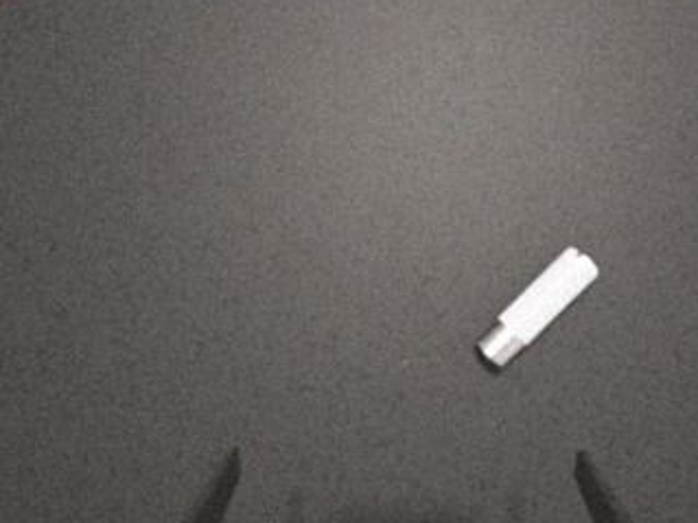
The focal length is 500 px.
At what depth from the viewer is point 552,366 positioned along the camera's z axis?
0.24 meters

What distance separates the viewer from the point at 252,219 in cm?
27.0

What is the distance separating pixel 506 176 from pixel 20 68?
0.895ft

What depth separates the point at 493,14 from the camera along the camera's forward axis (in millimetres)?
255

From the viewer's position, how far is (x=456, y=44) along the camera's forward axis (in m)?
0.26

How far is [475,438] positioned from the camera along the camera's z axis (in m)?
0.24

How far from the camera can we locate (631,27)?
0.24 m

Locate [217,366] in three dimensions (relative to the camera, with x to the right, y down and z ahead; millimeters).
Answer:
(-66, 55, 269)

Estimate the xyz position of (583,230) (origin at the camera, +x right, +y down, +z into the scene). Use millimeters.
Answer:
(119, -15, 240)

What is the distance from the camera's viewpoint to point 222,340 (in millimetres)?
269

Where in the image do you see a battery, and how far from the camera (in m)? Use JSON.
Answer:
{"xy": [537, 307], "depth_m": 0.225}

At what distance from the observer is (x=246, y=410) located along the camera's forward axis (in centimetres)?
26.5
